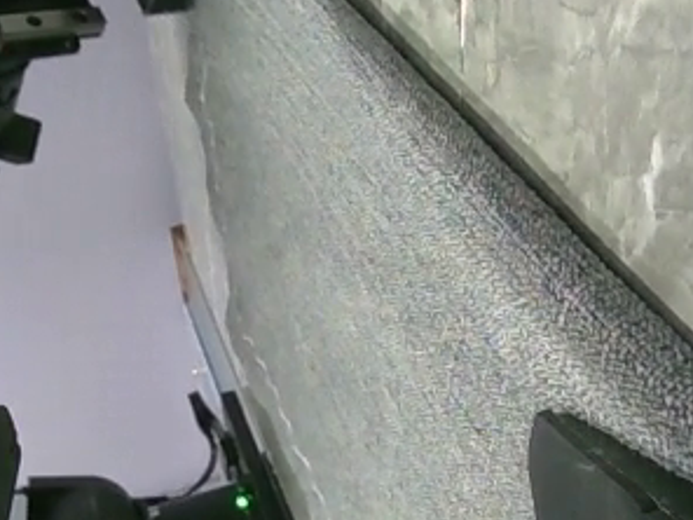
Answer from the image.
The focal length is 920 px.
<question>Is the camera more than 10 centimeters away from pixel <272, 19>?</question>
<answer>yes</answer>
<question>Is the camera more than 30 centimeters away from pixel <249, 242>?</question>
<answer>yes</answer>
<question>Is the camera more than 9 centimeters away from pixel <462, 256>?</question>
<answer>yes</answer>
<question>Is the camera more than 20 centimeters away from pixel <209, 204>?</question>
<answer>yes</answer>
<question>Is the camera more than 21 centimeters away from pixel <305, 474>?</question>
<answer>yes</answer>
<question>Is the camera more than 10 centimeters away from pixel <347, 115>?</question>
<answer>yes</answer>
